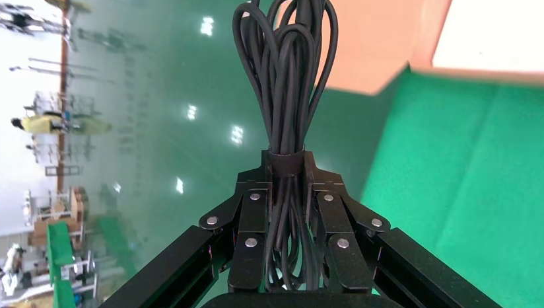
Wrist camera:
| distance camera to the spot at column 306, row 77 (inches) | 5.4 |
| distance camera to the spot at column 427, row 169 (inches) | 14.0 |
| range to the spot at column 370, row 18 (inches) | 15.1 |
| viewer distance to the spot at column 26, row 92 (inches) | 152.4 |
| the spot at column 2, row 166 z-depth (inches) | 153.2 |
